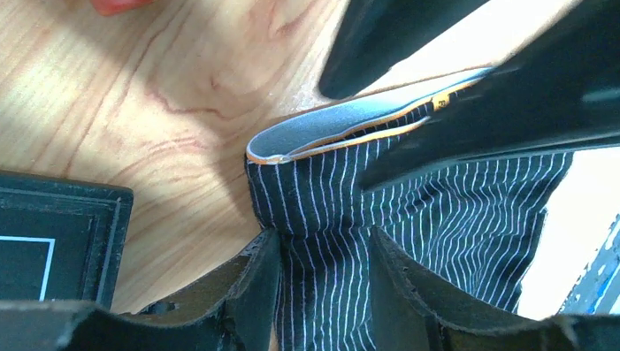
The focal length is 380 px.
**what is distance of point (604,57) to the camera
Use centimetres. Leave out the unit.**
4.8

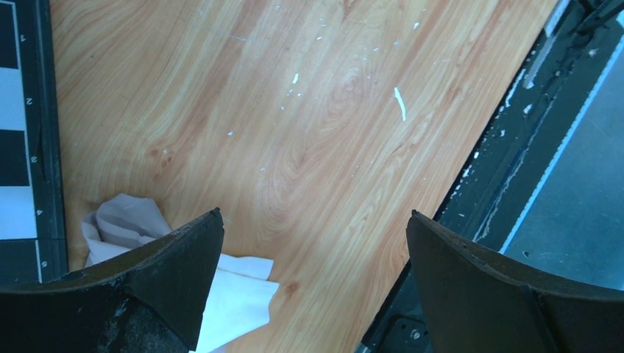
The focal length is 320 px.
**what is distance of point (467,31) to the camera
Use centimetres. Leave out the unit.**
31.2

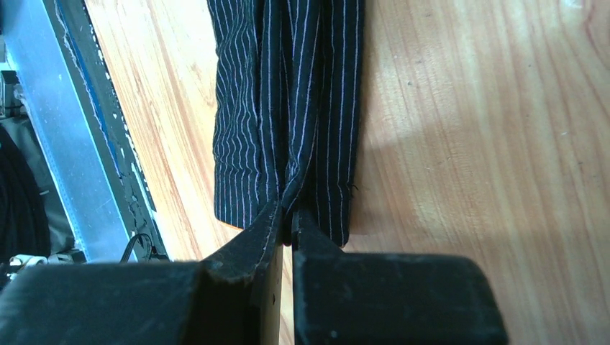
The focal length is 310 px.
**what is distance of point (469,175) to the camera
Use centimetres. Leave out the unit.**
11.3

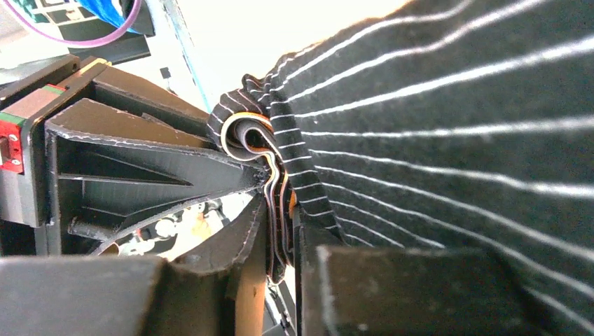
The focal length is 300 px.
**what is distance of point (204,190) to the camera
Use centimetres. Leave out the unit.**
13.8

